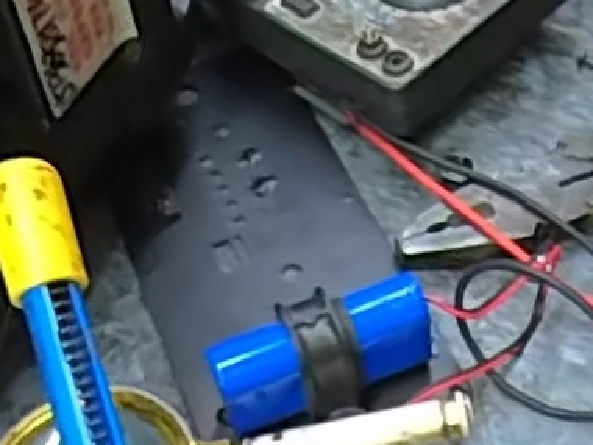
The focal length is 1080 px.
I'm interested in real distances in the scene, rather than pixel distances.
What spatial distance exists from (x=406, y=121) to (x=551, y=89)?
7.1cm

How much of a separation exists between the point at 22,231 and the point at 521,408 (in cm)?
16.4

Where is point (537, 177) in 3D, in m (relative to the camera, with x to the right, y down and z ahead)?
(0.086, -0.016, 0.380)

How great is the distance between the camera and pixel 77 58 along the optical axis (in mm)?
354

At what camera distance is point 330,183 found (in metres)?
0.406

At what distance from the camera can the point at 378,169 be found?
406 mm

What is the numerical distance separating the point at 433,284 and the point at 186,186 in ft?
0.337

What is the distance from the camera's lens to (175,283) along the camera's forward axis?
0.387 m

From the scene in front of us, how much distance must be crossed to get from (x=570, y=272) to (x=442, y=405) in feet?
0.271

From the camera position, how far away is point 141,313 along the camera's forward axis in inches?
15.04

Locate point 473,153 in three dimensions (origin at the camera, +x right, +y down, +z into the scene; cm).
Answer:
(6.7, -2.6, 40.6)

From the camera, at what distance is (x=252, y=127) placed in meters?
0.429

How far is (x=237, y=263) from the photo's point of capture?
390 mm

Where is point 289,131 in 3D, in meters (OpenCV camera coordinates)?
(-0.002, -0.035, 0.424)

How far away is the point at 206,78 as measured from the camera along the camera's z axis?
17.63 inches

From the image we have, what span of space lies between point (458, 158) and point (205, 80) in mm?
112

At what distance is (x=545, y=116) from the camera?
16.38 inches

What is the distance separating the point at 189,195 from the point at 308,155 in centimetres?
4.7
